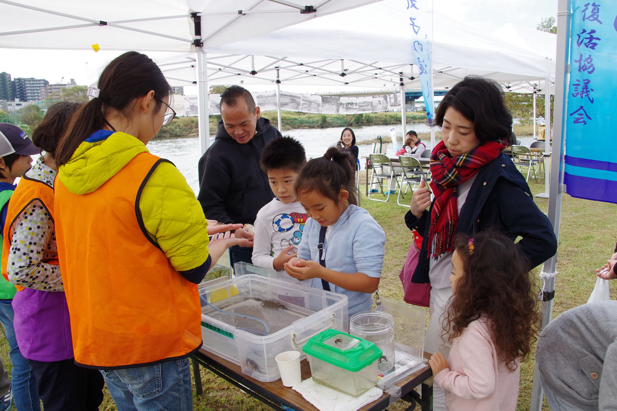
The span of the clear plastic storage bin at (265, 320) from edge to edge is 0.44 m.
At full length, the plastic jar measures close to 0.18 m.
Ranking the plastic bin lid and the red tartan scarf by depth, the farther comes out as the red tartan scarf.
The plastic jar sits 1.43 m from the camera.
